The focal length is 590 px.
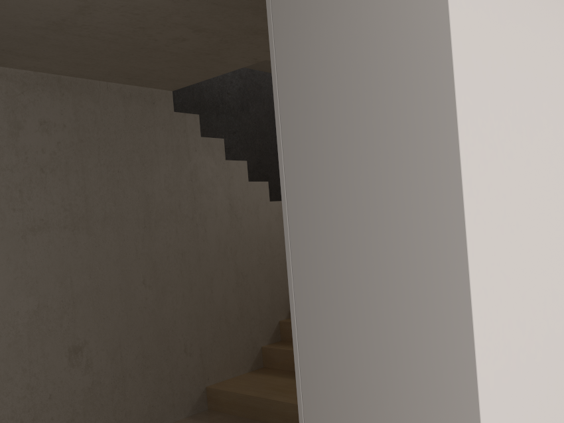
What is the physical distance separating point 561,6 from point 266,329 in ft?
12.1

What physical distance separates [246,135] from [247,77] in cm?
64

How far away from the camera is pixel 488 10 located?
5.37ft

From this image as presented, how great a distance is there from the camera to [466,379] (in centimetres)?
145

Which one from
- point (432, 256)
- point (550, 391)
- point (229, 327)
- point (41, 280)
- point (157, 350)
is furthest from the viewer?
point (229, 327)

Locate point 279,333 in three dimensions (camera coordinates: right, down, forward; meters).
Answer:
(-0.02, 1.10, 5.27)

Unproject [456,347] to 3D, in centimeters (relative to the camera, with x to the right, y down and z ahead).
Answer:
(44, 34, 147)

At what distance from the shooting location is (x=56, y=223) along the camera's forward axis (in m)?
3.79

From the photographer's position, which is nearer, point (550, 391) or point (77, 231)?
point (550, 391)

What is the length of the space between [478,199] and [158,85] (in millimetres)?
3319

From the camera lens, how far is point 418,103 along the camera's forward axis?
1518 mm

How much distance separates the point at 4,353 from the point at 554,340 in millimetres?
3030

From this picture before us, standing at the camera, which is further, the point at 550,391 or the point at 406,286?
the point at 550,391

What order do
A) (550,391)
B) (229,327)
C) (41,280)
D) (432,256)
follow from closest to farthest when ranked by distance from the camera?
(432,256)
(550,391)
(41,280)
(229,327)

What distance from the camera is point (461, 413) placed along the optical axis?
1467mm

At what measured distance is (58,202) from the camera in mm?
3813

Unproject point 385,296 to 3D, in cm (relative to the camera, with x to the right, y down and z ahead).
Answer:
(28, 23, 161)

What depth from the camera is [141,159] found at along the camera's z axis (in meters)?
4.31

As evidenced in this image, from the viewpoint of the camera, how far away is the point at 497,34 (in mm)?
1680

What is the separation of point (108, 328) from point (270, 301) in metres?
1.62

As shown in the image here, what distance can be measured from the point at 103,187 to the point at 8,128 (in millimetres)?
717

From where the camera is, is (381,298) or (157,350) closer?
(381,298)

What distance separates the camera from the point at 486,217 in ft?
5.05
